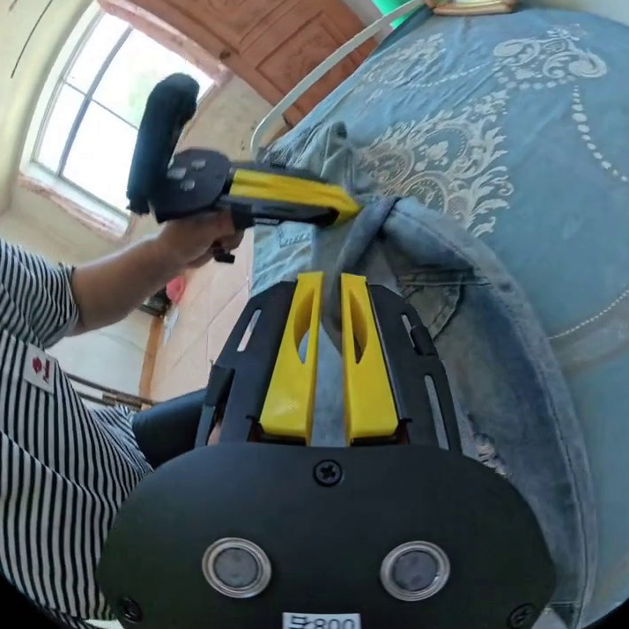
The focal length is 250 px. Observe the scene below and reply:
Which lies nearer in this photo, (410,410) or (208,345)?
(410,410)

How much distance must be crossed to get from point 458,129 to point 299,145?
0.356 metres

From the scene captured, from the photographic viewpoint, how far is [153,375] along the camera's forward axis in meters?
3.180

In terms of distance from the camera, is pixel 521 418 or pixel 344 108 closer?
pixel 521 418

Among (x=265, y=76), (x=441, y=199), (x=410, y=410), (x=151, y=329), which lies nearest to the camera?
(x=410, y=410)

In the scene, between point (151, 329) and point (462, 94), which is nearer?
point (462, 94)

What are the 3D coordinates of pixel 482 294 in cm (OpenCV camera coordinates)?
(15.4, -1.4, 19.6)

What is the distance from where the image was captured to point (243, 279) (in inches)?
78.76

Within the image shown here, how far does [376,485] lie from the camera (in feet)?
0.154

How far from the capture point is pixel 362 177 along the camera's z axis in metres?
0.365

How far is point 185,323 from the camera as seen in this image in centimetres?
275.2

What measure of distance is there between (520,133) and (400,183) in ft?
0.643

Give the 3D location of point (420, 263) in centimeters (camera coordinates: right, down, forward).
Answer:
(11.0, -5.0, 23.8)

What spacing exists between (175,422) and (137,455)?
0.136 metres

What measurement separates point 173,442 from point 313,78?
1.108 meters

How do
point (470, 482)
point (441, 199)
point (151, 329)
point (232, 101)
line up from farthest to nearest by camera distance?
point (151, 329)
point (232, 101)
point (441, 199)
point (470, 482)

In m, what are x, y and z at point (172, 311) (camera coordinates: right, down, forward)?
(-2.142, 0.003, 3.406)

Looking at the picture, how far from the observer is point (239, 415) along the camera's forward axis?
0.066 metres

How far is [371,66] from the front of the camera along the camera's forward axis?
53.9 cm

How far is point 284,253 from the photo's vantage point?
424 millimetres

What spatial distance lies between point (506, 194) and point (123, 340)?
423.9cm

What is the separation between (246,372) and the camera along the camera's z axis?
7.6 centimetres

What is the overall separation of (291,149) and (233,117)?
270.3 cm
